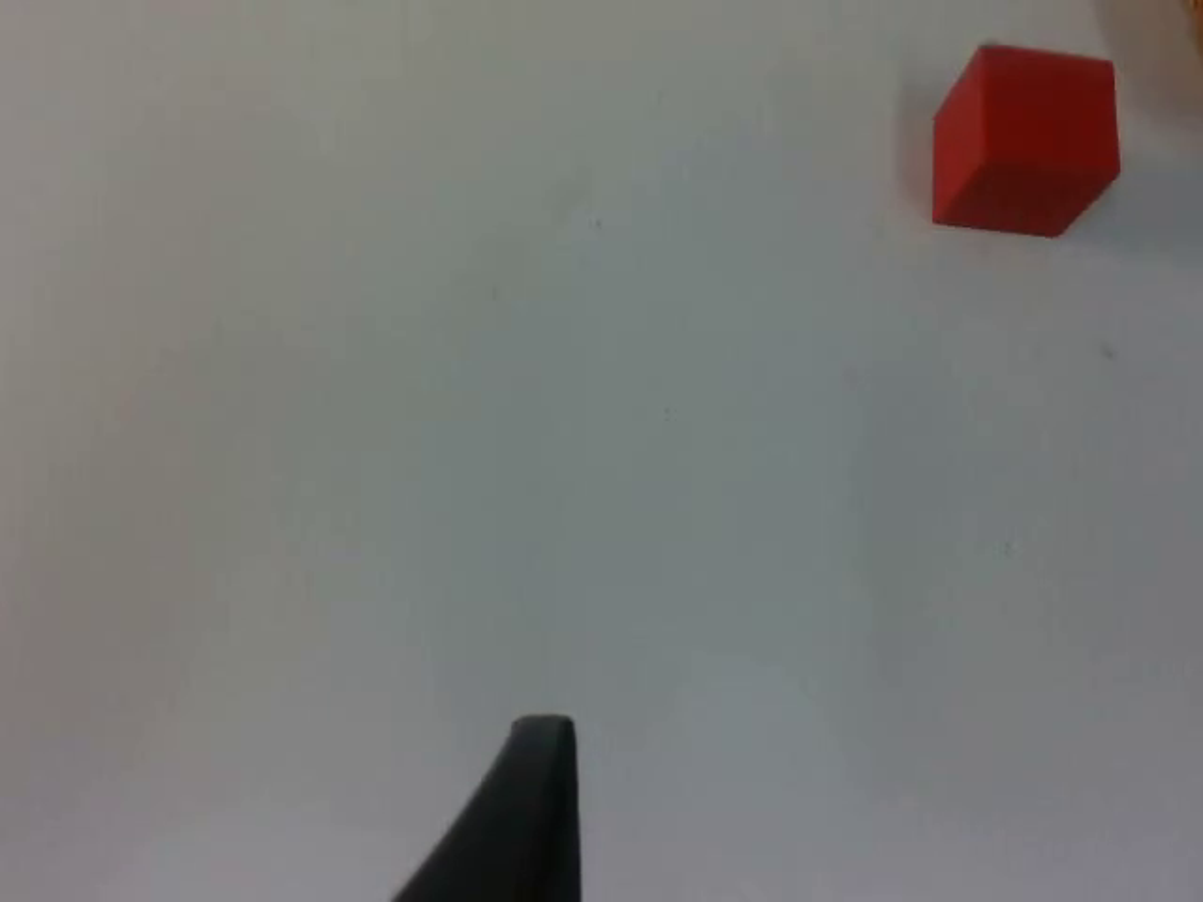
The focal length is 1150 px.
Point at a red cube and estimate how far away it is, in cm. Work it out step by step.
Pixel: (1025, 141)
Endpoints: (933, 130), (1119, 152)
Size in the image = sqrt((1119 - 933)^2 + (152 - 130)^2) = 187 px
Real size ≈ 7.1 cm
Distance = focal length * real size / size in the image = 1150 * 7.1 / 187 = 43.7 cm
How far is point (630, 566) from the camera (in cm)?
39.7
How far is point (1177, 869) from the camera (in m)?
0.384
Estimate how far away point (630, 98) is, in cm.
45.7
